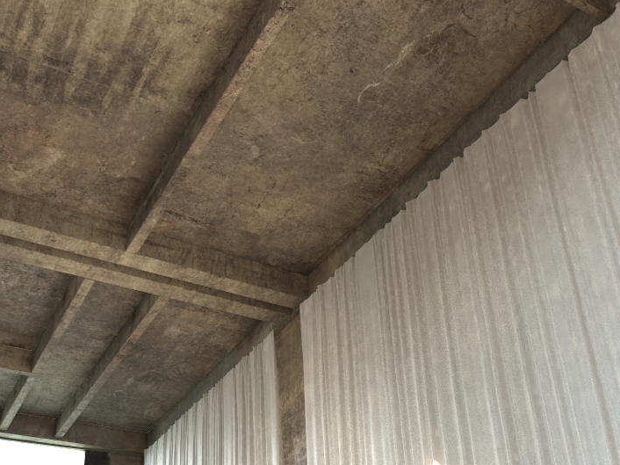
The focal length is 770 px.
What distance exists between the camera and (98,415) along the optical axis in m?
20.3

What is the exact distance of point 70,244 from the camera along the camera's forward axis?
42.9 feet

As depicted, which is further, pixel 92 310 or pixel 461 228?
pixel 92 310

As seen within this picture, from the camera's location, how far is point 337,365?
12.8 metres

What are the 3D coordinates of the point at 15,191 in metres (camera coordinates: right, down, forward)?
(-4.77, -0.65, 12.76)

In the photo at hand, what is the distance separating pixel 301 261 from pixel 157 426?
8.72 m

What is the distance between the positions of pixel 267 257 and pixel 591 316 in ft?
24.0

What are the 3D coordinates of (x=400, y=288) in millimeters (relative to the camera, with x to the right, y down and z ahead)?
(1386, 864, 11905)

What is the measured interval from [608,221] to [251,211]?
21.1 feet

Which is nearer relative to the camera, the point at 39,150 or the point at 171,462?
the point at 39,150

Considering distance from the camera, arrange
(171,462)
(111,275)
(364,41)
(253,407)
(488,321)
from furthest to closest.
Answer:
(171,462) → (253,407) → (111,275) → (364,41) → (488,321)

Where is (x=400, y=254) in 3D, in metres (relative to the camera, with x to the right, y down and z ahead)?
(1.42, 0.35, 12.13)

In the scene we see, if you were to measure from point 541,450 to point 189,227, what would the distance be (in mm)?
7554

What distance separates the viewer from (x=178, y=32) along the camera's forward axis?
1045 centimetres

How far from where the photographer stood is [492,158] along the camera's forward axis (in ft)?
35.5

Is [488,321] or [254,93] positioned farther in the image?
[254,93]

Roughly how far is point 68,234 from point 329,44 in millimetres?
5391

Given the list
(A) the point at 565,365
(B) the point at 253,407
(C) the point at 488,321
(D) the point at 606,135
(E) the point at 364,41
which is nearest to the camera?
(A) the point at 565,365

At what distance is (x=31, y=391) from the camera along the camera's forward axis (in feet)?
62.0

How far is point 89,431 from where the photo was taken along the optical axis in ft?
67.7

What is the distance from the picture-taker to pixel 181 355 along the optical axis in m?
17.7

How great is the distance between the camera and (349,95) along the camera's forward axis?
37.5 feet

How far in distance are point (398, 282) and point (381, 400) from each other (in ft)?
6.04
